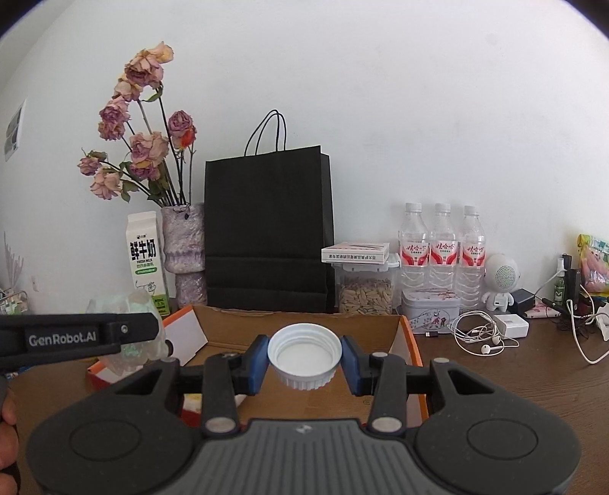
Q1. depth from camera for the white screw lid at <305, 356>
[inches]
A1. 5.0 inches or so.

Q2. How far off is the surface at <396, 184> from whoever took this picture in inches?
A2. About 21.5 inches from the camera.

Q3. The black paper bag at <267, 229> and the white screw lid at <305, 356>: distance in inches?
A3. About 16.5 inches apart.

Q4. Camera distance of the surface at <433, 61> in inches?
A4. I'd estimate 17.9 inches.

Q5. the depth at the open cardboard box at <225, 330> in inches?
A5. Approximately 17.0 inches.

